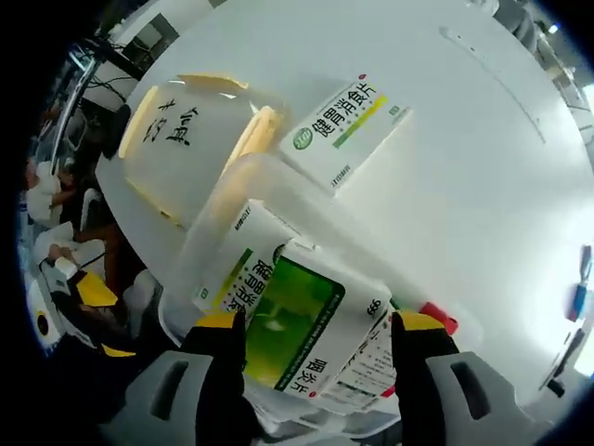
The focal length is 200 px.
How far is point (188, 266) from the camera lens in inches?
7.03

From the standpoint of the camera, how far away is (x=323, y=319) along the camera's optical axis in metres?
0.117

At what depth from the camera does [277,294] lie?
0.386 feet

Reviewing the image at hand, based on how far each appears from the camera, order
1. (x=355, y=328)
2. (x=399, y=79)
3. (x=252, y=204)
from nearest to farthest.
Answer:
(x=355, y=328) → (x=252, y=204) → (x=399, y=79)

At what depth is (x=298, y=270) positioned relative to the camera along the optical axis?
11.6cm

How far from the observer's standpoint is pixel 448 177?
0.565ft

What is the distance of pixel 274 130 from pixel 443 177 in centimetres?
17.5

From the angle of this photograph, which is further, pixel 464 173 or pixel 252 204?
pixel 464 173

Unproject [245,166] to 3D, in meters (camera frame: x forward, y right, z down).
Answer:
(0.154, -0.061, -0.051)

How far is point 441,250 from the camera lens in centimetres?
17.5

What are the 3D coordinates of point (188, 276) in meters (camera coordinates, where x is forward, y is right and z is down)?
(0.181, -0.144, 0.055)

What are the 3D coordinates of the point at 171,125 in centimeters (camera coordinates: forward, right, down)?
(16.2, -17.3, -12.0)

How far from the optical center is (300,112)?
17.3 cm

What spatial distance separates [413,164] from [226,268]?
0.198 meters

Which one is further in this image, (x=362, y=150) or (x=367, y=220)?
(x=367, y=220)

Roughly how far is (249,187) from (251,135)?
45 mm

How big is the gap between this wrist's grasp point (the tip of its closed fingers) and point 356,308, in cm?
1.8

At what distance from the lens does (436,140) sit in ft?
0.562

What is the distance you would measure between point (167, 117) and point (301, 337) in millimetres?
277

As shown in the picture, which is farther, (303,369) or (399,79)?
(399,79)

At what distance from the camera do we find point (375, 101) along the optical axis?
0.146 metres

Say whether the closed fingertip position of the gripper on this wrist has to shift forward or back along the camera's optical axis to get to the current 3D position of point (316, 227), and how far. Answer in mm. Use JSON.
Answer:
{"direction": "forward", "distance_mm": 48}

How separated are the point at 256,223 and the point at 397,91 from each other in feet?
0.674

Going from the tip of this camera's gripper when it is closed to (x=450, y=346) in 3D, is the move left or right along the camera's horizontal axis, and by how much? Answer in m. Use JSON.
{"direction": "right", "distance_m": 0.044}

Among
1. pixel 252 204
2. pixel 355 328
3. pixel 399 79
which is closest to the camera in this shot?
pixel 355 328

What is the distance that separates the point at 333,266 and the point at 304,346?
6.2 centimetres

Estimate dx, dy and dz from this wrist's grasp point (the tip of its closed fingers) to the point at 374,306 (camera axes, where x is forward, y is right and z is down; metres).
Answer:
(-0.011, 0.025, -0.004)
